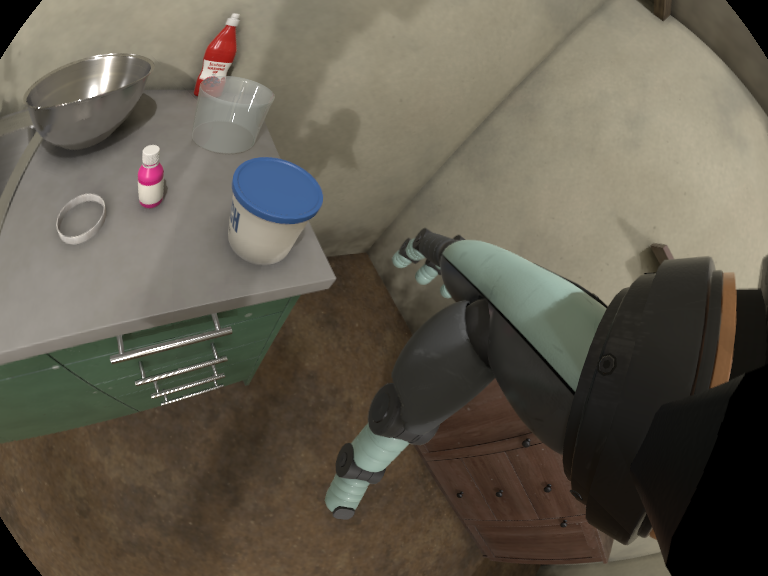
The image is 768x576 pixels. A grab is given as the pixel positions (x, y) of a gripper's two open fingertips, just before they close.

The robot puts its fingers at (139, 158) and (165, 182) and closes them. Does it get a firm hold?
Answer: Yes

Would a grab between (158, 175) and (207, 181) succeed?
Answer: No

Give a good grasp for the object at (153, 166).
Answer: [[128, 182], [172, 161]]

